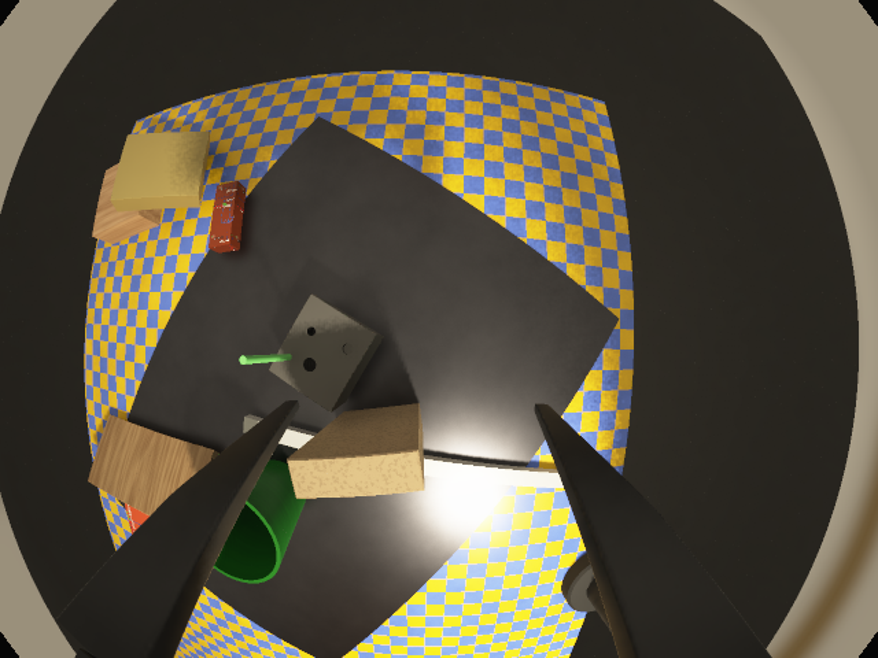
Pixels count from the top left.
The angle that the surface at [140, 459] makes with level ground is 35 degrees.
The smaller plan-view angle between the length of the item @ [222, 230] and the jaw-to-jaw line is 87 degrees.
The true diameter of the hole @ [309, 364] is 10 millimetres.
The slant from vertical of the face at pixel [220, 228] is 90 degrees.
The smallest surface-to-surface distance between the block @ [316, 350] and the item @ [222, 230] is 111 millimetres.
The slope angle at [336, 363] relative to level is 0 degrees.
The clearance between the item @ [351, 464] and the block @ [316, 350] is 8 millimetres.
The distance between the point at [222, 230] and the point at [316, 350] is 159 millimetres.
